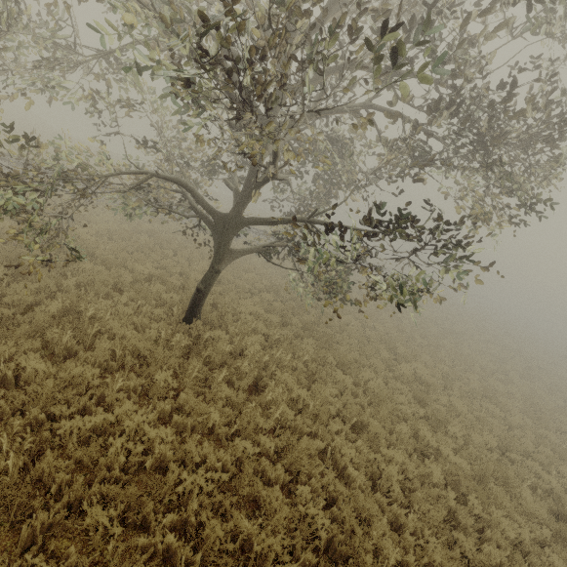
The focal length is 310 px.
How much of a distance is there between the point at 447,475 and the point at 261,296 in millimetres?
10023

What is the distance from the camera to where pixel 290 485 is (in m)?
6.21

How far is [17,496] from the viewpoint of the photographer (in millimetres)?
4079

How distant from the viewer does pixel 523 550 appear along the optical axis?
7059 millimetres

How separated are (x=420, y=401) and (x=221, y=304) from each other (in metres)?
8.21

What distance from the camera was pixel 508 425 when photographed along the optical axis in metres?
12.7

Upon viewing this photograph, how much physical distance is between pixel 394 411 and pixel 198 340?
628 cm

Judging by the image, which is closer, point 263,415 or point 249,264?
point 263,415

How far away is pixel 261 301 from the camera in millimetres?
14071

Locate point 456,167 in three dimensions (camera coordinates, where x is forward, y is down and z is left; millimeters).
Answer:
(7586, -2871, -4258)

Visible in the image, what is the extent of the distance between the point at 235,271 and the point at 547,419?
1569 cm

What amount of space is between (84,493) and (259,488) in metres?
2.71

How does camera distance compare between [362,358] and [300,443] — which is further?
[362,358]

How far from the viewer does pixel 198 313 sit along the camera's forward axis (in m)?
9.60

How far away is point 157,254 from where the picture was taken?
537 inches

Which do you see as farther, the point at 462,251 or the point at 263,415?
the point at 263,415

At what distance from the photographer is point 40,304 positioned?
805cm

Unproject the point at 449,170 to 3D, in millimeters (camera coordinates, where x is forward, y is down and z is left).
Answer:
(8471, -3124, -4564)

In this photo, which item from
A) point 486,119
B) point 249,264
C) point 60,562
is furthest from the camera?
point 249,264

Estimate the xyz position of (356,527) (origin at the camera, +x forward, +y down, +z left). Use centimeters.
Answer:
(529, 402, -121)

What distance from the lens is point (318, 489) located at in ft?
20.2

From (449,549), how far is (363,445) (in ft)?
7.49

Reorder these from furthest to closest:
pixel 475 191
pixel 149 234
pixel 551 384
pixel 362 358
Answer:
pixel 551 384 > pixel 149 234 > pixel 362 358 > pixel 475 191
